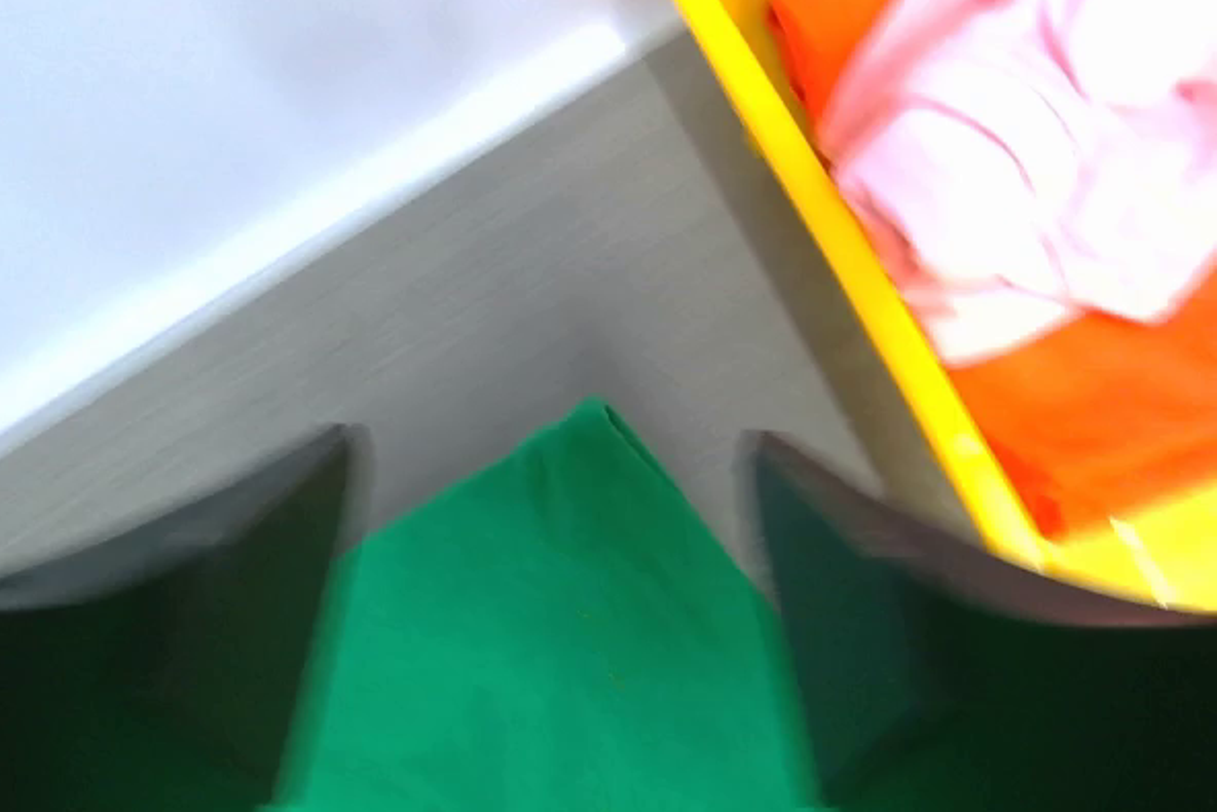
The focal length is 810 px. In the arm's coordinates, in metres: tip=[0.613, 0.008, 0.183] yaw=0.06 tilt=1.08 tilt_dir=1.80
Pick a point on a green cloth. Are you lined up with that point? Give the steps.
Green cloth: pixel (547, 669)
Where the gripper would land if lowered vertically: (679, 476)
Error right in the picture ≈ -0.050 m
Error up in the picture ≈ -0.072 m
Picture right, in the arm's axes = (cos(yaw), sin(yaw)) = (cos(0.06), sin(0.06)) = (0.998, 0.060)
Picture up, in the arm's axes = (-sin(yaw), cos(yaw)) = (-0.060, 0.998)
Move = error right × picture right + error up × picture up = -0.050 × (0.998, 0.060) + (-0.072) × (-0.060, 0.998) = (-0.046, -0.075) m
Goal = tip + move = (0.613, 0.008) + (-0.046, -0.075) = (0.567, -0.067) m
Distance to move = √((-0.046)² + (-0.075)²) = 0.088 m
Lined up (within 0.02 m)? 0.088 ≥ 0.02, so no
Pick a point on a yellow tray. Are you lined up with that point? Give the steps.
Yellow tray: pixel (1156, 556)
Where the gripper would land if lowered vertically: (679, 476)
Error right in the picture ≈ 0.153 m
Error up in the picture ≈ -0.025 m
Picture right, in the arm's axes = (cos(yaw), sin(yaw)) = (cos(0.06), sin(0.06)) = (0.998, 0.060)
Picture up, in the arm's axes = (-sin(yaw), cos(yaw)) = (-0.060, 0.998)
Move = error right × picture right + error up × picture up = 0.153 × (0.998, 0.060) + (-0.025) × (-0.060, 0.998) = (0.154, -0.016) m
Goal = tip + move = (0.613, 0.008) + (0.154, -0.016) = (0.767, -0.008) m
Distance to move = √(0.154² + (-0.016)²) = 0.155 m
Lined up (within 0.02 m)? 0.155 ≥ 0.02, so no
